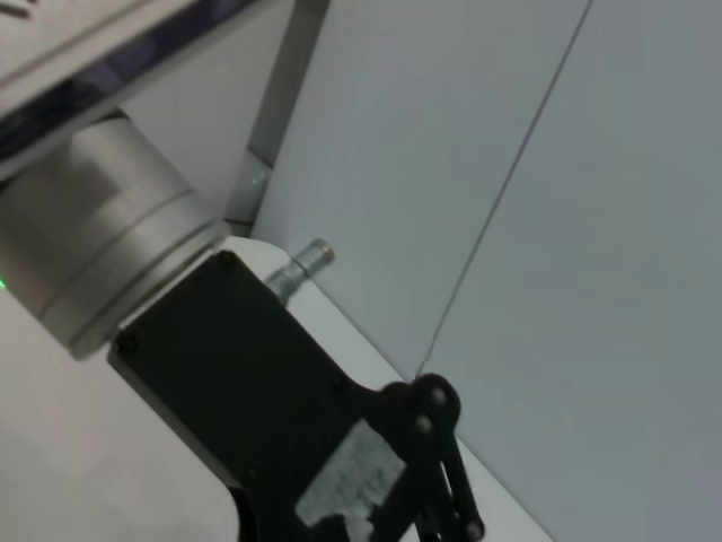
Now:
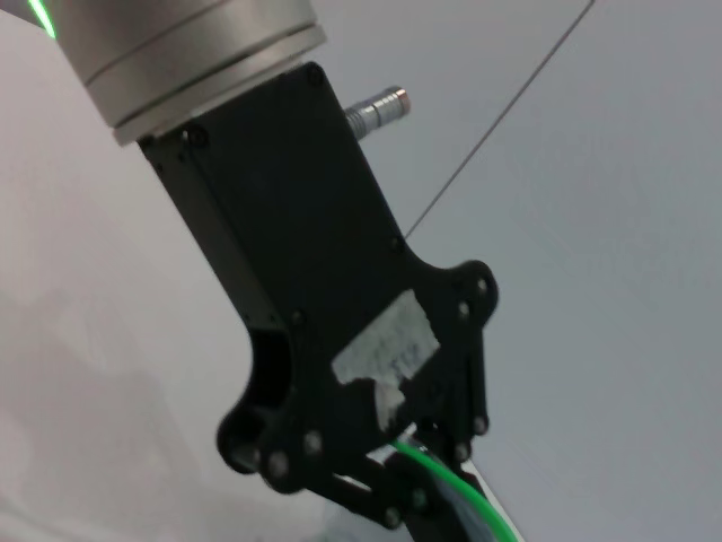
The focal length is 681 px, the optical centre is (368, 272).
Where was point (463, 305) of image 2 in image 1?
[422, 419]
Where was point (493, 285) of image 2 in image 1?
[452, 391]
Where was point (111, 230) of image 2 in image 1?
hidden
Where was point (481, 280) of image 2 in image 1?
[437, 390]
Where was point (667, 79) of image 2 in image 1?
[639, 127]
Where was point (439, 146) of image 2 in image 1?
[449, 234]
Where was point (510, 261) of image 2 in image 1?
[541, 329]
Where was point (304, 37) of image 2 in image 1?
[202, 237]
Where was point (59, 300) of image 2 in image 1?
[114, 469]
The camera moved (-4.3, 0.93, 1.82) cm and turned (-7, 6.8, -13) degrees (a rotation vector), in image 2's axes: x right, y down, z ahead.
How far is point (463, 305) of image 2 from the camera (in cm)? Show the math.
Same point in image 1: (422, 419)
Lens distortion: small
Corrected for the turn = (422, 419) rotated by (7, -6.8, 13) degrees = (317, 333)
Parallax in x = 317 − 463 = -146 px
Pixels from centre = 317 − 368 = -51 px
Depth = (focal length × move right − pixels from centre × move ahead) ÷ parallax = (681 × (-4.3) − (-51) × 1.82) ÷ (-146) = (-2928.3 − (-92.82)) ÷ (-146) = -2835.48 ÷ (-146) = 19.4 cm
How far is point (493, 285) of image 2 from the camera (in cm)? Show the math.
Same point in image 1: (452, 391)
Lens distortion: small
Corrected for the turn = (452, 391) rotated by (7, -6.8, 13) degrees = (352, 313)
Parallax in x = 352 − 493 = -141 px
Pixels from centre = 352 − 368 = -16 px
Depth = (focal length × move right − pixels from centre × move ahead) ÷ parallax = (681 × (-4.3) − (-16) × 1.82) ÷ (-141) = (-2928.3 − (-29.12)) ÷ (-141) = -2899.18 ÷ (-141) = 20.6 cm
